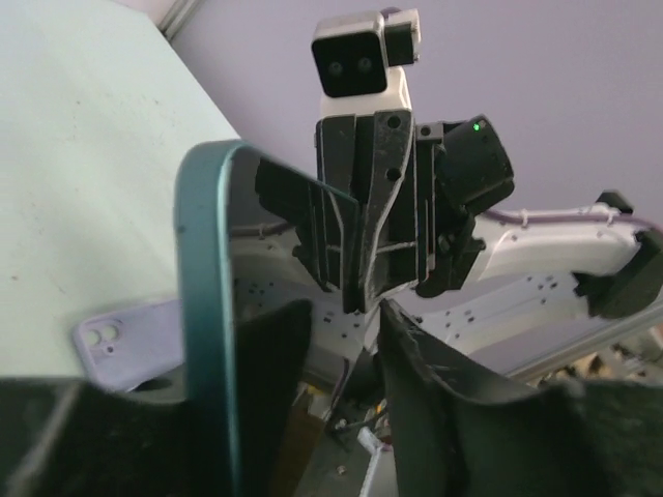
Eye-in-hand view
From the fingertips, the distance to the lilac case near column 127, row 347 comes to 30.0 centimeters.
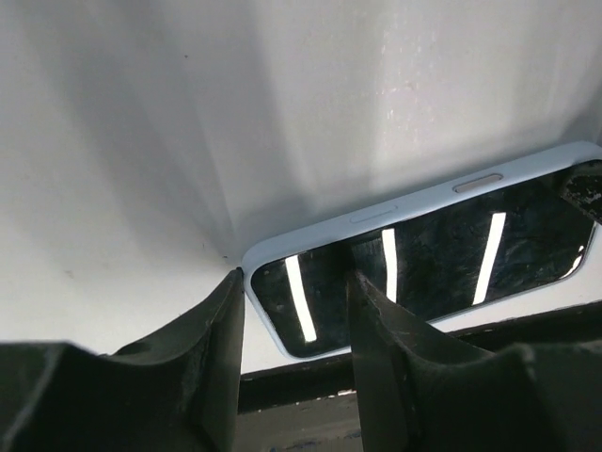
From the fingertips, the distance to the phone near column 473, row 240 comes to 7.2 centimeters.
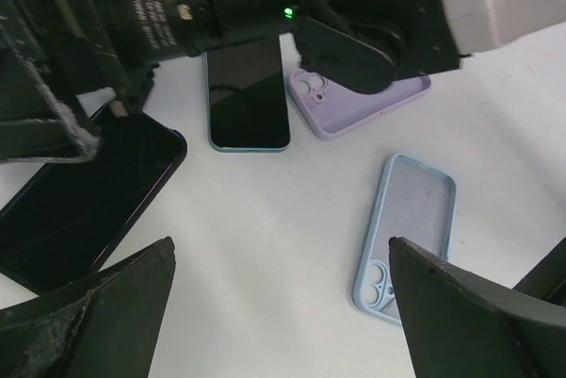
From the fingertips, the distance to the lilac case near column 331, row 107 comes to 22.7 centimeters.
